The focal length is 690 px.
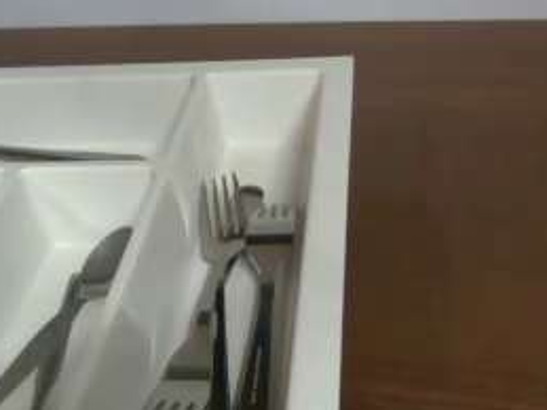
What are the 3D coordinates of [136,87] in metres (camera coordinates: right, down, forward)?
(-0.086, -0.072, 0.433)

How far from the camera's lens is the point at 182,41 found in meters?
0.602

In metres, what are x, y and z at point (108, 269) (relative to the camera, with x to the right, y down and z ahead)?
(-0.085, 0.033, 0.348)

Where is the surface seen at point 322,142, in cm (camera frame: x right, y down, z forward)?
(2.4, -3.1, 35.0)

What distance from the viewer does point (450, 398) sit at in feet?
0.918

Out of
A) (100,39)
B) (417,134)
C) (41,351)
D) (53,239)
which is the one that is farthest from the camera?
(100,39)

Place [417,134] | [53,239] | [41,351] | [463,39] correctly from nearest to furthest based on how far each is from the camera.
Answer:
[41,351], [53,239], [417,134], [463,39]

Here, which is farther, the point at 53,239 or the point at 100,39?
the point at 100,39

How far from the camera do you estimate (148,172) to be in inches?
13.88

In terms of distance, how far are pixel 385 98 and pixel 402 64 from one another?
5.5 cm

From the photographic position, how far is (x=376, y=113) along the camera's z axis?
0.473 metres

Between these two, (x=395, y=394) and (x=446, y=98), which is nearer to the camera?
(x=395, y=394)

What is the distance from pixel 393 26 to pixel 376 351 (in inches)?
14.19

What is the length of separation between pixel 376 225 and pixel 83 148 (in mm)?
199

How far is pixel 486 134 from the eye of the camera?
0.442 metres

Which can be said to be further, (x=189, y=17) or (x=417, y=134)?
(x=189, y=17)

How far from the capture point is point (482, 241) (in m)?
0.358

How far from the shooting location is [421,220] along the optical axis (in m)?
0.375

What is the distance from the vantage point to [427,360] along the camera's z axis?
296 millimetres

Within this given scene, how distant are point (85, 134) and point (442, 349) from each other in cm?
26.6

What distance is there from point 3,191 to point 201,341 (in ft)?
0.448

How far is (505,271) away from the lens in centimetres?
33.9

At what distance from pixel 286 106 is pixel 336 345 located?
0.712ft
